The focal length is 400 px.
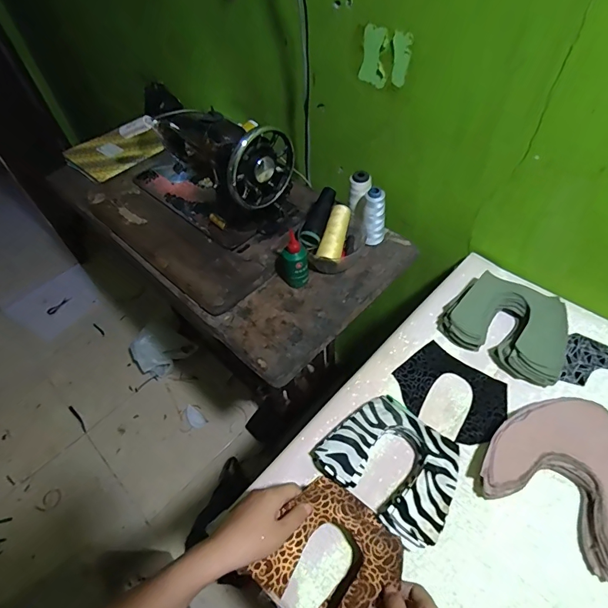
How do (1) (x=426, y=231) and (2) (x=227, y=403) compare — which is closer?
(1) (x=426, y=231)

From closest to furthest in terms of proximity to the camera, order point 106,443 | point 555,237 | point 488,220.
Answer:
point 555,237 < point 488,220 < point 106,443

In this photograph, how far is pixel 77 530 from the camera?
1.168m

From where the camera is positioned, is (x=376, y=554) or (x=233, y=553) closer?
(x=233, y=553)

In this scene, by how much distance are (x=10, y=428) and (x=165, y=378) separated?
53.2 centimetres

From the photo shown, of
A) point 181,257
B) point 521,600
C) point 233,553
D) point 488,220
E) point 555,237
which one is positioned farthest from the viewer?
point 181,257

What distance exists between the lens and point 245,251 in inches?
29.61

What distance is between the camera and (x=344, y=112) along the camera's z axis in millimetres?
741

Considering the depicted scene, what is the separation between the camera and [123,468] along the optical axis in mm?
1236

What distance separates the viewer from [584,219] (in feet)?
1.830

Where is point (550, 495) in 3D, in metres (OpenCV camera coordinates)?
(0.301, 0.234, 0.487)

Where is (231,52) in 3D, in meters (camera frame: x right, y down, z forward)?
(-0.157, -0.545, 0.865)

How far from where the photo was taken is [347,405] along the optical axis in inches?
22.44

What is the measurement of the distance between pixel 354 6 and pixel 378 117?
0.553ft

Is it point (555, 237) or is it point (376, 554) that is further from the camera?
point (555, 237)

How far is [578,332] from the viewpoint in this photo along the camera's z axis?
0.608 meters

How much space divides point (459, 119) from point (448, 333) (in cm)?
31.9

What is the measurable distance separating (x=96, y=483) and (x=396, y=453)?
1.094m

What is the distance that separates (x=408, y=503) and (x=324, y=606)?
0.473 feet

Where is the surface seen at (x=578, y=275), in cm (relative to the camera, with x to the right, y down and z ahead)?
(42.1, -4.4, 61.3)

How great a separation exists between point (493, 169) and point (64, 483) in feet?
4.657

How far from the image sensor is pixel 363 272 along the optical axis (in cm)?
73.1

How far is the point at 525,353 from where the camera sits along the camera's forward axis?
563mm
